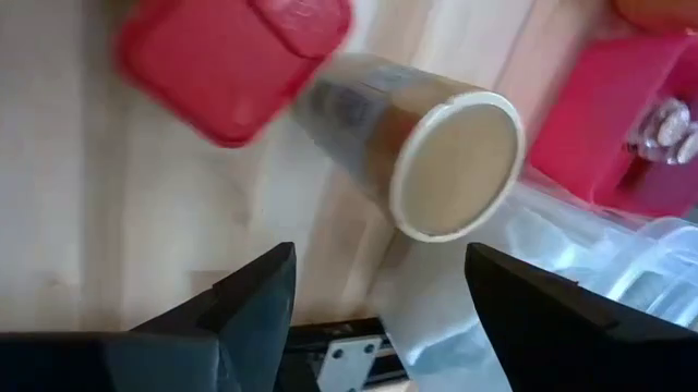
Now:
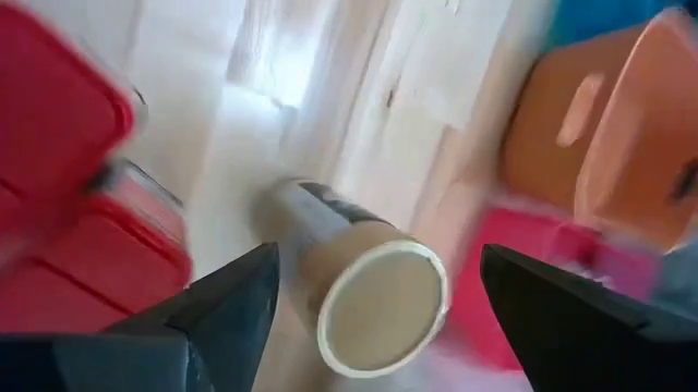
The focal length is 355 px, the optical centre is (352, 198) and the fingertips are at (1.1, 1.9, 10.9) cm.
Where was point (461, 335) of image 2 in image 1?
[547, 176]
